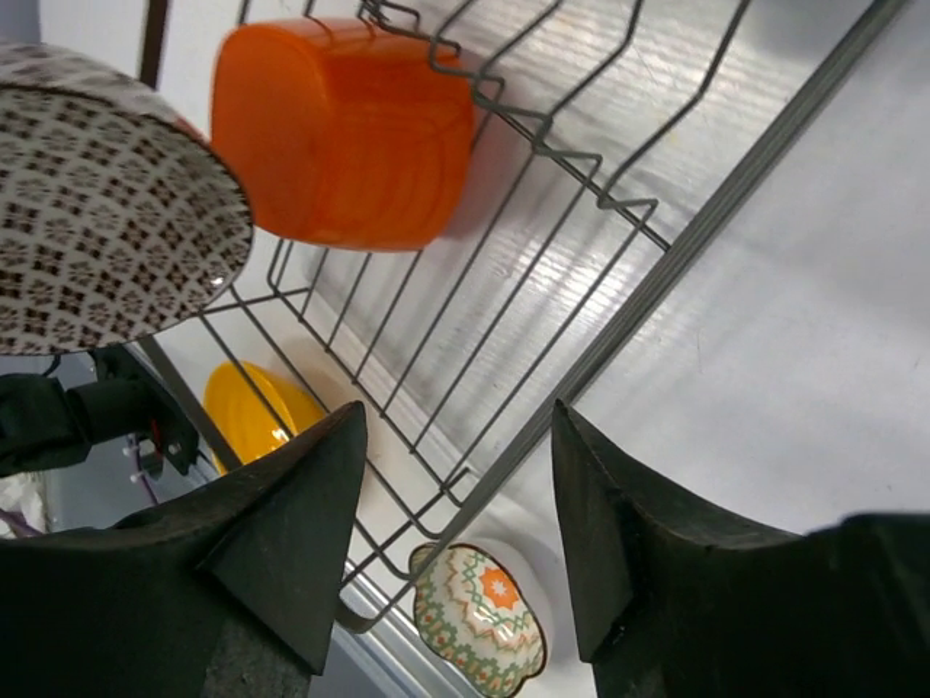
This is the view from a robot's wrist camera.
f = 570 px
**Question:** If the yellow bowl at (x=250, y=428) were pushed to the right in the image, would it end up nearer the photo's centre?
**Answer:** Yes.

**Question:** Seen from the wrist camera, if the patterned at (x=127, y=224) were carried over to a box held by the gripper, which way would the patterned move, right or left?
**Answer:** Right.

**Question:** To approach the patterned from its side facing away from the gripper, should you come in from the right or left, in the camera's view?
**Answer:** Left.

